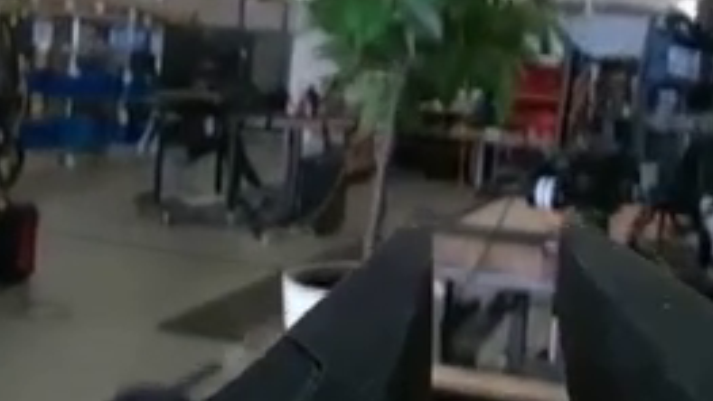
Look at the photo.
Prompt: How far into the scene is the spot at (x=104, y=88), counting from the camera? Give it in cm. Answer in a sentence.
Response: In camera coordinates, the spot at (x=104, y=88) has a depth of 598.4 cm.

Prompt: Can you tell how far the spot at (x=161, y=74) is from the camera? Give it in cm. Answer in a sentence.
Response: The camera sees the spot at (x=161, y=74) at a depth of 603.1 cm.

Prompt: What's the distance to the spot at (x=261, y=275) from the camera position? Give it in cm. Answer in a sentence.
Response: From where the picture was taken, the spot at (x=261, y=275) is about 543.5 cm away.

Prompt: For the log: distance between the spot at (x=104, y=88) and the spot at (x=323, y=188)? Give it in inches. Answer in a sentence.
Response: A straight line from the spot at (x=104, y=88) to the spot at (x=323, y=188) would be 63.7 in long.

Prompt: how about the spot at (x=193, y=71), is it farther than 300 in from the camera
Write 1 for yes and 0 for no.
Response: 0

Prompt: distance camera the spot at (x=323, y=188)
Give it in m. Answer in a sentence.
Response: The distance from the camera to the spot at (x=323, y=188) is 6.138 m.

